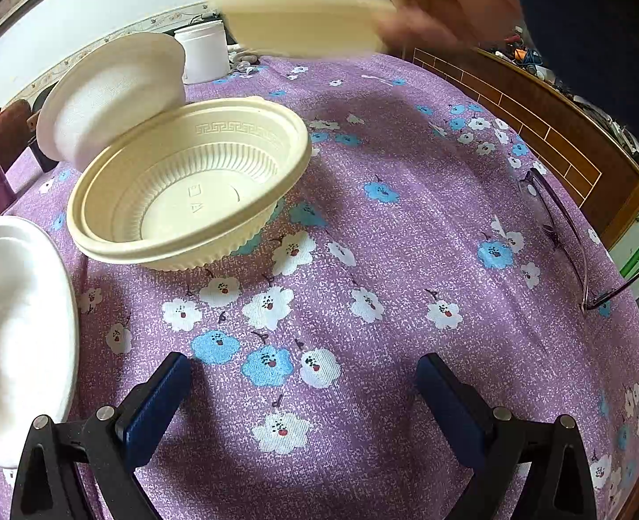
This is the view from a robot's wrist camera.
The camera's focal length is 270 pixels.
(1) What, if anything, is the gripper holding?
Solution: Nothing
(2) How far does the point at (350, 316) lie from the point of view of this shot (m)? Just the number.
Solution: 0.121
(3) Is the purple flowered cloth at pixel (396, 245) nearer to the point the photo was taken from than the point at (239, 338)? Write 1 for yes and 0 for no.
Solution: 0
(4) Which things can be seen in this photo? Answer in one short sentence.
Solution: There are cream and white bowls, a white dish, a white tub, a dark cable, a flowered cloth, a person's hand and two black gripper jaws.
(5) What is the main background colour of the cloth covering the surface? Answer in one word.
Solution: Purple
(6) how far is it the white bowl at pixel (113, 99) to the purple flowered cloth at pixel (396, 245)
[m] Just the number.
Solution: 0.211
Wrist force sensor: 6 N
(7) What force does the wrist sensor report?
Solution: The wrist sensor reports a force of 6 N.
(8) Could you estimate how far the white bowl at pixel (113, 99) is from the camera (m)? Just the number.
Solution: 0.119
